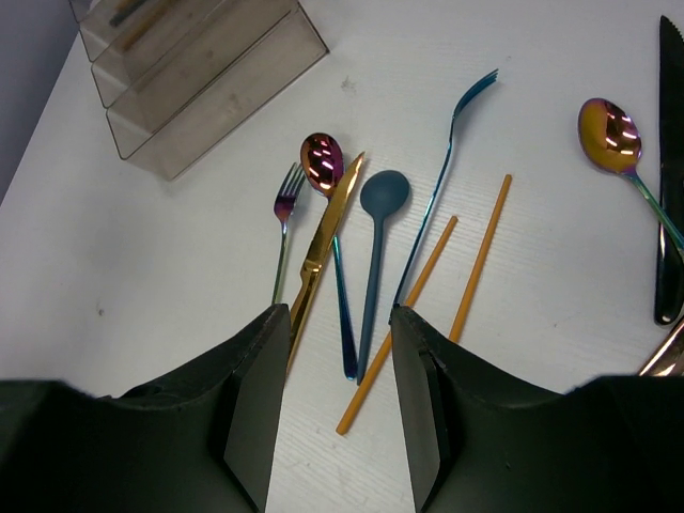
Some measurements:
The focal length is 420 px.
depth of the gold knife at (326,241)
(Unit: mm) 358mm
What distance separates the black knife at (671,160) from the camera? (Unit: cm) 26.7cm
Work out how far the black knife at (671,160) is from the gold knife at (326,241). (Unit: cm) 24.7cm
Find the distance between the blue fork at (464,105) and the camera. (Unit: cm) 33.4cm
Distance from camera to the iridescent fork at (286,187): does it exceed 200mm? yes
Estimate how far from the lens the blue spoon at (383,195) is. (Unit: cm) 34.0cm
